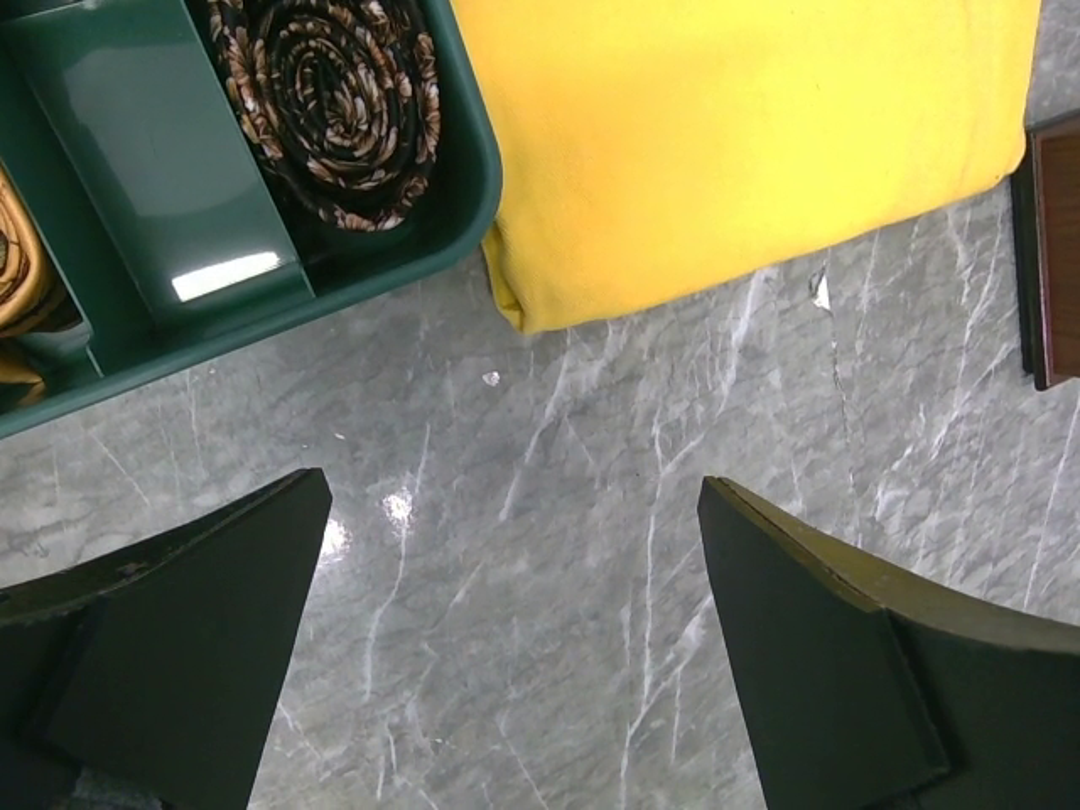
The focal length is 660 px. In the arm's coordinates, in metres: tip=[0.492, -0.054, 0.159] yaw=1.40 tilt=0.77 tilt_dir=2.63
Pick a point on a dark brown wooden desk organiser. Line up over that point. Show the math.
Dark brown wooden desk organiser: pixel (1048, 176)
Spot straight below the gripper: (421, 397)
Error right in the image ≈ 0.319 m
Error up in the image ≈ 0.109 m
Image right, in the arm's axes = (cos(yaw), sin(yaw)) = (cos(1.40), sin(1.40)) = (0.170, 0.985)
Image up, in the arm's axes = (-sin(yaw), cos(yaw)) = (-0.985, 0.170)
Move = error right × image right + error up × image up = 0.319 × (0.170, 0.985) + 0.109 × (-0.985, 0.170) = (-0.053, 0.333) m
Target = tip + move = (0.492, -0.054) + (-0.053, 0.333) = (0.439, 0.279) m
Distance to move = √((-0.053)² + 0.333²) = 0.337 m
Lined up before moving (within 0.02 m)? 0.337 ≥ 0.02, so no
